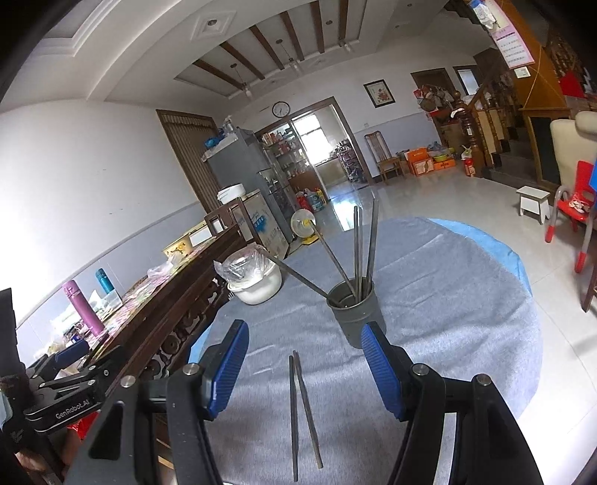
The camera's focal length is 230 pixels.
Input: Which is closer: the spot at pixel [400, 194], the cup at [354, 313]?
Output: the cup at [354, 313]
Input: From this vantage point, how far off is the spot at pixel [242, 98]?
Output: approximately 138.6 in
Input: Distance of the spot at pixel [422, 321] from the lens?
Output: approximately 13.8 in
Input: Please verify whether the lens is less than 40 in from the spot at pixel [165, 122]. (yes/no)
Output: no
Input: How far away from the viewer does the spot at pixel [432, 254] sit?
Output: approximately 19.6 in
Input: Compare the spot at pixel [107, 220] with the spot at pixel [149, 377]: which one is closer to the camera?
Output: the spot at pixel [149, 377]
